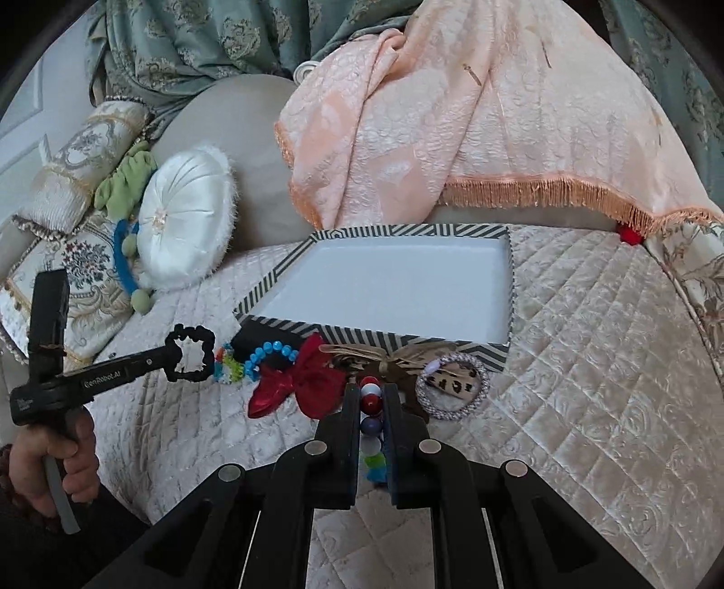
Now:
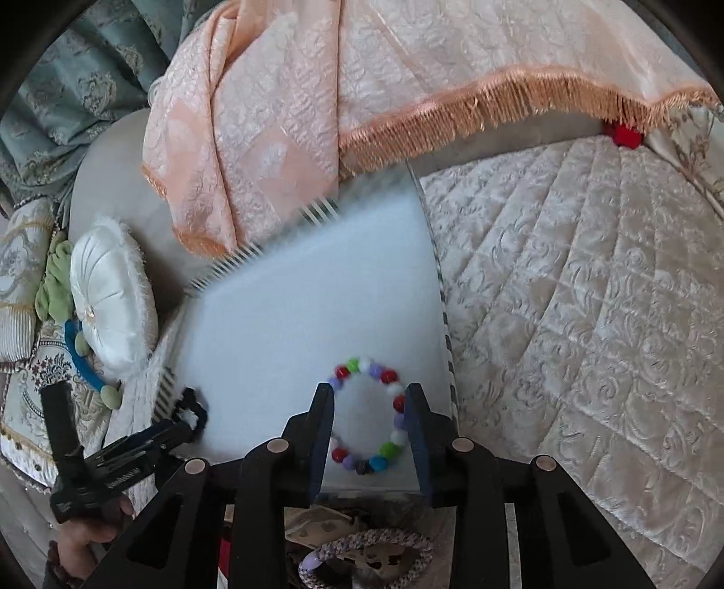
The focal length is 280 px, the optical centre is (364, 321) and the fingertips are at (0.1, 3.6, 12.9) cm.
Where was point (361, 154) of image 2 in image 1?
[456, 193]
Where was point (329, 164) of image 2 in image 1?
[436, 191]
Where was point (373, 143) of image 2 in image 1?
[467, 189]
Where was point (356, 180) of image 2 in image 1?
[446, 209]
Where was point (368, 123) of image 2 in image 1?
[469, 176]
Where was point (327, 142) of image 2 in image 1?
[440, 177]
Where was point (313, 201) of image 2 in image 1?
[413, 212]
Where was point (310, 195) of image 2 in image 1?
[414, 206]
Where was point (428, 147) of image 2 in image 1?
[499, 205]
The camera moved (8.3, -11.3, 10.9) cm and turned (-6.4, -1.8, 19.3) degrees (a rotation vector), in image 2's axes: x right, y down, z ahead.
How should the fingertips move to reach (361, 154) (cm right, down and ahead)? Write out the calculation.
In image 1: (456, 193)
Lens distortion: too large to triangulate
Depth by eye ≈ 27.1 cm
Right of the camera ≈ -0.3 cm
Down from the camera ≈ -18.5 cm
From the fingertips = (right, down, depth) − fingertips = (-0.3, -18.5, 27.1) − (0.1, 3.6, 12.9) = (-0.4, -22.1, 14.2) cm
Between the fingers? no
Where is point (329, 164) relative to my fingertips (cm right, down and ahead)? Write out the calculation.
In image 1: (436, 191)
Lens distortion: too large to triangulate
Depth by eye ≈ 27.3 cm
Right of the camera ≈ -3.8 cm
Down from the camera ≈ -17.4 cm
From the fingertips = (right, down, depth) − fingertips = (-3.8, -17.4, 27.3) − (0.1, 3.6, 12.9) = (-3.9, -21.0, 14.4) cm
Between the fingers? no
